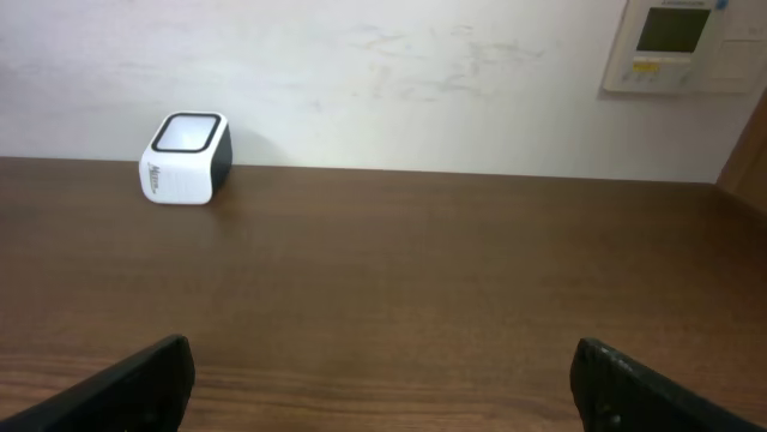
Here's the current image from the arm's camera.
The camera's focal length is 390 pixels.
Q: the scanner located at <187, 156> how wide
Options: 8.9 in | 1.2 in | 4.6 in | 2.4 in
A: 4.6 in
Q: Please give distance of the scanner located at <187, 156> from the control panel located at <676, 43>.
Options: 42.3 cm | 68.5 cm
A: 68.5 cm
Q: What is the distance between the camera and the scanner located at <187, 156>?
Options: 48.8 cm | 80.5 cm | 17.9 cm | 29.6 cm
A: 48.8 cm
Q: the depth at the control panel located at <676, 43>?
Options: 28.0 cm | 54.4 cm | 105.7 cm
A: 54.4 cm
